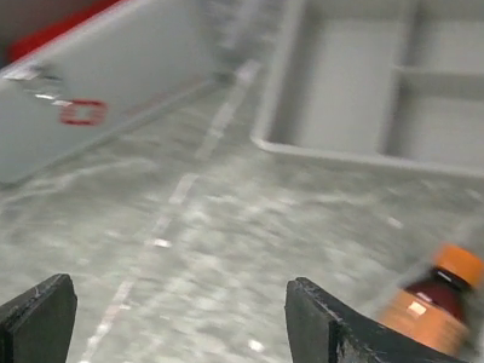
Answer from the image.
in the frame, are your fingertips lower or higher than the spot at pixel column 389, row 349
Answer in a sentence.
The fingertips are higher in the frame.

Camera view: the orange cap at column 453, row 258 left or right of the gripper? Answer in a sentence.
For the orange cap at column 453, row 258, it's right.

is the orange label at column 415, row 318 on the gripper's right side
Yes

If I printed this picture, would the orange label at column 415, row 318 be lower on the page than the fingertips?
Yes.

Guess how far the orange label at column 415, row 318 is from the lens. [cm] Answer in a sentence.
The camera is 27.4 centimeters from the orange label at column 415, row 318.

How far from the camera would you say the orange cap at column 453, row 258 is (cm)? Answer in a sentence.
I'd say 28.5 centimeters.

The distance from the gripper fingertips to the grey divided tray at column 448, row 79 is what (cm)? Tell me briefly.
Close to 27.2 centimeters.

